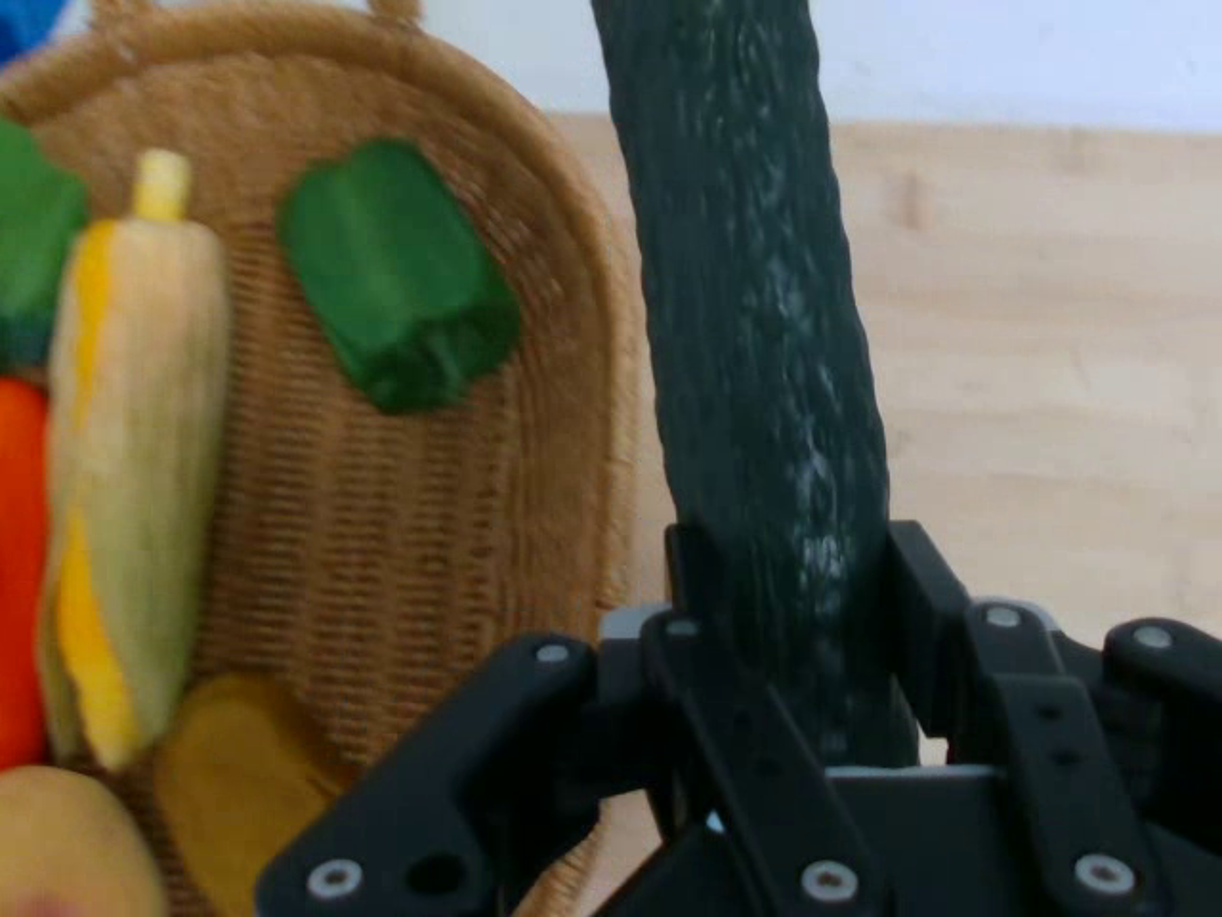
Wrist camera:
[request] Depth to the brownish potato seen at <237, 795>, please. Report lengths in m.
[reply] 0.35 m
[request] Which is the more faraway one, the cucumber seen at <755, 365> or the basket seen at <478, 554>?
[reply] The basket
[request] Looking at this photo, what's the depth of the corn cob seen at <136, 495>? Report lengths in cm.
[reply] 37 cm
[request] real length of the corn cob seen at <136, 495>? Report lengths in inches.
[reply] 8 in
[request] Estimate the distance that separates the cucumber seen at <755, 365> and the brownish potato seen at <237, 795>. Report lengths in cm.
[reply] 25 cm
